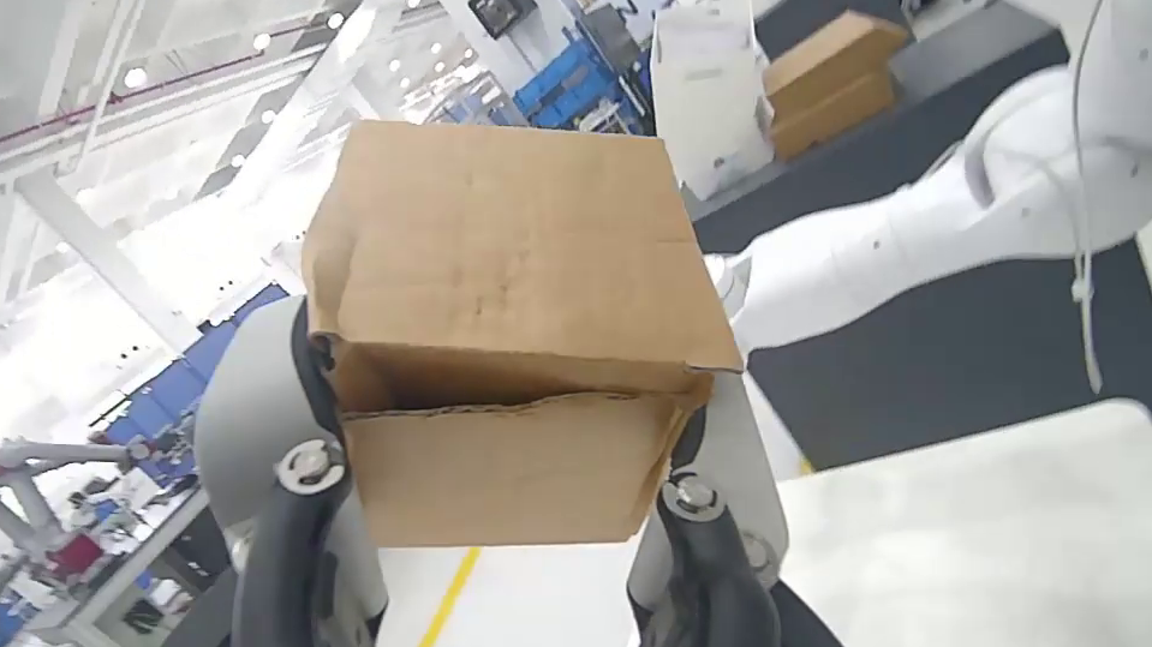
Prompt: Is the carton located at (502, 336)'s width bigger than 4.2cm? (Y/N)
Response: Y.

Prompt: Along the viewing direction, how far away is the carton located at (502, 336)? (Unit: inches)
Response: About 3.9in.

